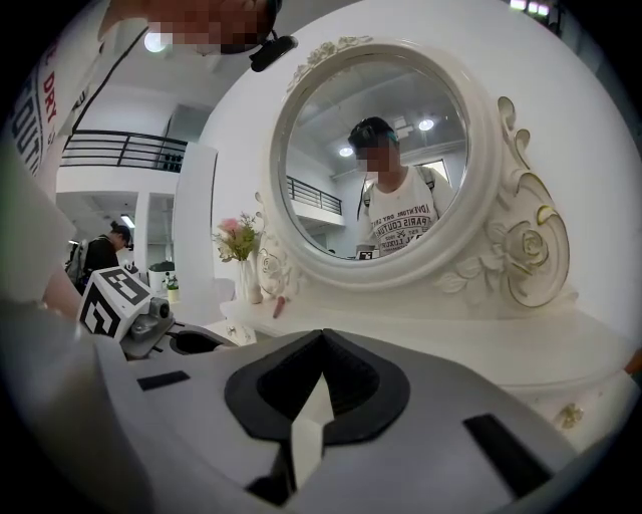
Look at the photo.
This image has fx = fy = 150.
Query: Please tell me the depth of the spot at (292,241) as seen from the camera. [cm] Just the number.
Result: 34.7
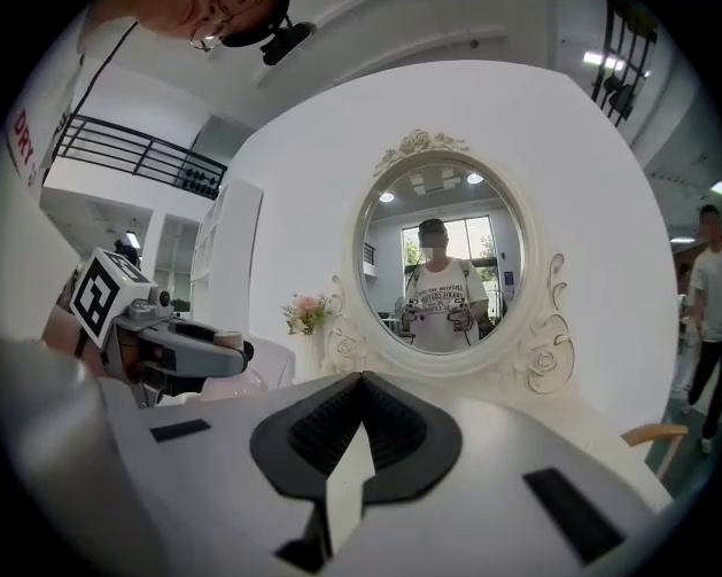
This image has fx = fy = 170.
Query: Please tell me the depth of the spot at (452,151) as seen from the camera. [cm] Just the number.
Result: 38.5
